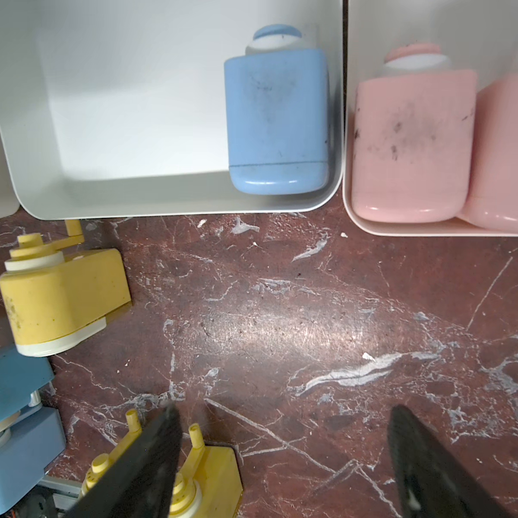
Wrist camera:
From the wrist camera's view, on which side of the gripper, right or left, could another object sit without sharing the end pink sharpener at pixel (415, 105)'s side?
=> Left
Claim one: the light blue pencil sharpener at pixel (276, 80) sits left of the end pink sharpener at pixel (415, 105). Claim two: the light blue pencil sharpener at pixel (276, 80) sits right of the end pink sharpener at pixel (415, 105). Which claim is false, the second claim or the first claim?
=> The second claim
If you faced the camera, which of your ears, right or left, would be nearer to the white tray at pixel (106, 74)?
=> Right
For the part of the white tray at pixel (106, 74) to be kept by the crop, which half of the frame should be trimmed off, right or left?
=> Right
